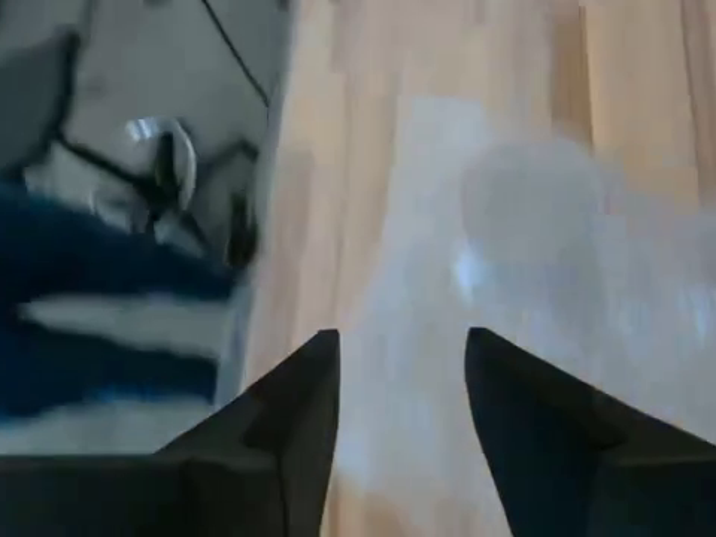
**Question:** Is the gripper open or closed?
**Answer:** The gripper is open.

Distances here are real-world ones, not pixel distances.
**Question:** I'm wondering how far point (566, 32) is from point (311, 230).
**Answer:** They're about 0.299 m apart.

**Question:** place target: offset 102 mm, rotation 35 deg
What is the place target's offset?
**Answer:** 102 mm

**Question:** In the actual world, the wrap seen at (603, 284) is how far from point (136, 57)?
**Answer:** Close to 2.265 m.

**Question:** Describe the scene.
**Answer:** A black two-fingered gripper points down at a pale wooden surface with a translucent, whitish sheet lying on it. To the left, past the edge of the surface, there is a grey floor with a dark chair base and someone's legs in dark blue. The picture is quite blurry.

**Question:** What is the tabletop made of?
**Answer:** It seems to be made of light-coloured wood.

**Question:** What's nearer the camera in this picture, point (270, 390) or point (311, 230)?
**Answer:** point (270, 390)

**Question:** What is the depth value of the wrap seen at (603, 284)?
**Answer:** Looks like 0.360 m.

